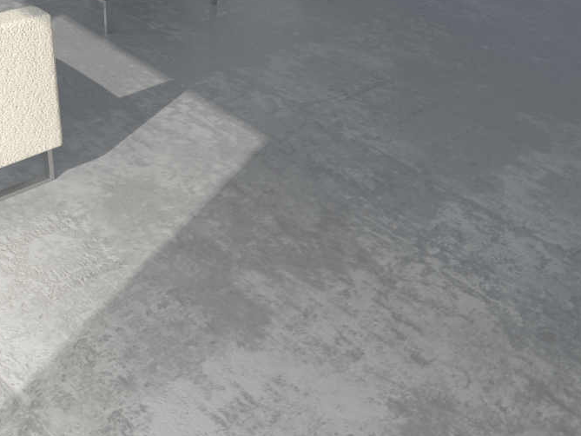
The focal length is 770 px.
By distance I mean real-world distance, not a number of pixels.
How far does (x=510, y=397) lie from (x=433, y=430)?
246 mm

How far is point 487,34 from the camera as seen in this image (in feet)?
12.8

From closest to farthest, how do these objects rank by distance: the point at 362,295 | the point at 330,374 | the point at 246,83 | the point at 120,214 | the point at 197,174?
the point at 330,374 < the point at 362,295 < the point at 120,214 < the point at 197,174 < the point at 246,83

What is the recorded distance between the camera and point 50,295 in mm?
2108

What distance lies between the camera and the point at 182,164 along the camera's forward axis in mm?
2679

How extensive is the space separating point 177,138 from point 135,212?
1.54 ft

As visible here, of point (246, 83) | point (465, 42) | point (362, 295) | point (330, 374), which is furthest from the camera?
point (465, 42)

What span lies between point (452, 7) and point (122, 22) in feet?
5.80

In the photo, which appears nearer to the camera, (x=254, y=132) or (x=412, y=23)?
(x=254, y=132)

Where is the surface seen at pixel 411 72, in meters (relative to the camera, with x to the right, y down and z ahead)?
(0.54, -0.65, 3.45)

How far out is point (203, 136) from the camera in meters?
2.84

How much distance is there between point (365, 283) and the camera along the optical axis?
227 centimetres

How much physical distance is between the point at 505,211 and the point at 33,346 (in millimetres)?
1591

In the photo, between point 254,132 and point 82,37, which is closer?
point 254,132

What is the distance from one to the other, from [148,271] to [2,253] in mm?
427

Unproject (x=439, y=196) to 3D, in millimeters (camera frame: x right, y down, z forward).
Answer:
(517, -74, 2677)

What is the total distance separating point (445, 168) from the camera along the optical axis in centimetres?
283

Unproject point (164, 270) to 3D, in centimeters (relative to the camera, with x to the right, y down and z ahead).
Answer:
(-36, 15, 223)

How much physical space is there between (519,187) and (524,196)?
0.06 metres

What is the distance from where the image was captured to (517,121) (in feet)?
10.4

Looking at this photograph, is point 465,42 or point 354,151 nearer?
point 354,151

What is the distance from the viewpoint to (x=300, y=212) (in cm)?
252

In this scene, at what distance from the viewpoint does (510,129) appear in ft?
10.2
